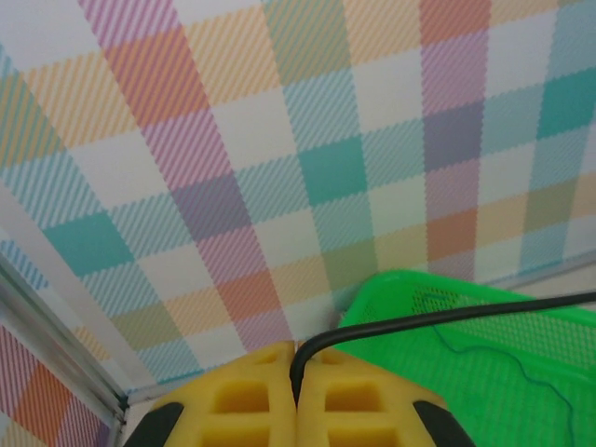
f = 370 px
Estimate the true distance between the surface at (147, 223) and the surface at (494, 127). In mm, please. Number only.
503
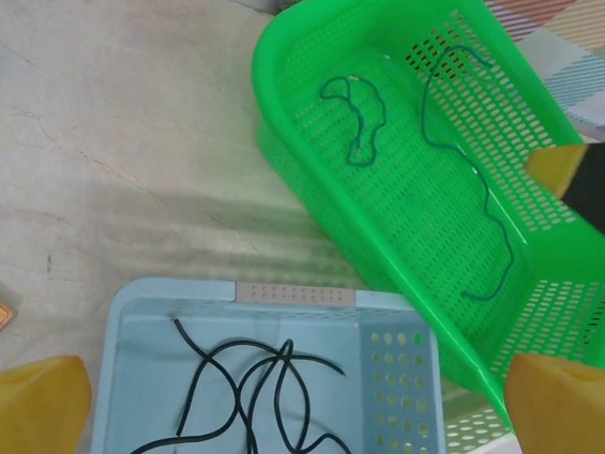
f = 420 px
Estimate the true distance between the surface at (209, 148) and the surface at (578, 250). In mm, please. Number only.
381
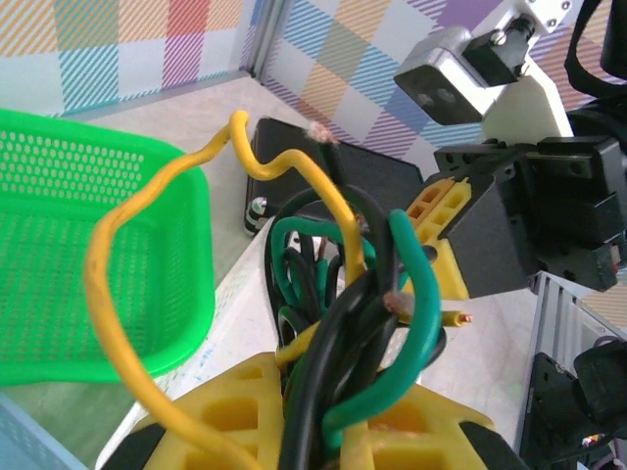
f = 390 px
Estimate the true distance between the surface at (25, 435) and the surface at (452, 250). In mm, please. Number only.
287
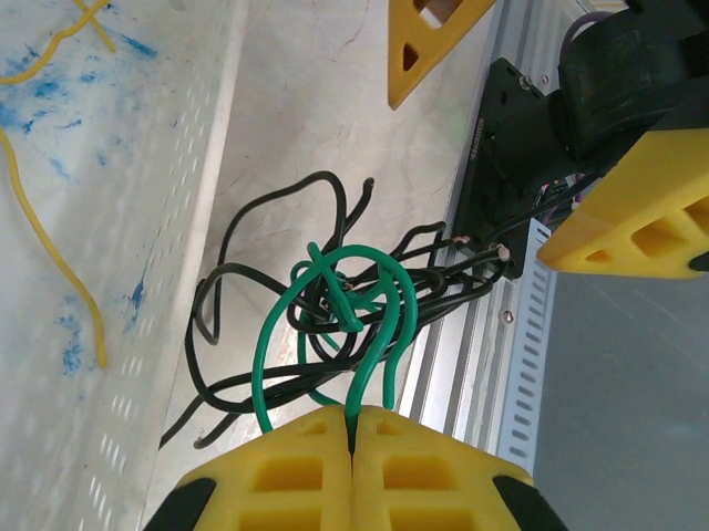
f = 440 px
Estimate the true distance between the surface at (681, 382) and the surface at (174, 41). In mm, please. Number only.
555
